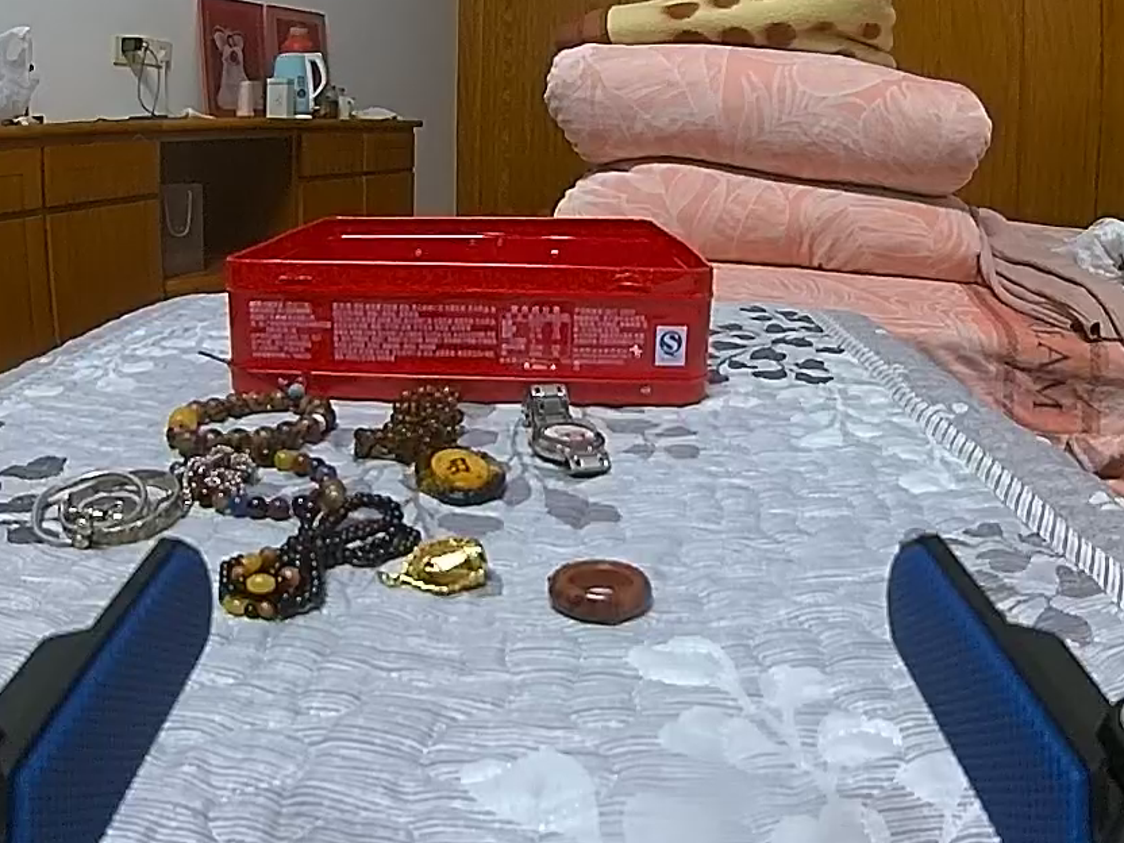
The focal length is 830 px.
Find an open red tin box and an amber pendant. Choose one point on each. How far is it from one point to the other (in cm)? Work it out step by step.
Open red tin box: pixel (464, 315), depth ≈ 39.7 cm
Amber pendant: pixel (458, 469), depth ≈ 31.0 cm
Difference in the image plane ≈ 5.9 cm
Depth difference = 39.7 − 31.0 = 8.7 cm
Total distance = √(difference in the image plane² + depth difference²) = √(5.9² + 8.7²) = 10.5 cm
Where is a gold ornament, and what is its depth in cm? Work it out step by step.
Pixel: (439, 561)
Edge pixels: (384, 582), (487, 556)
Span in pixels = √((487 − 384)² + (582 − 556)²) = 106 px
Real span ≈ 3.2 cm
Distance from the camera = focal length × real span ÷ span in pixels = 830 × 3.2 ÷ 106 = 25.1 cm
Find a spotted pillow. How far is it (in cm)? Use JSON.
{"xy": [758, 8], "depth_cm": 114.1}
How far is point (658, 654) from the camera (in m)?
0.203
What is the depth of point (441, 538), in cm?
26.9
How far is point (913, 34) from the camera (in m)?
3.123
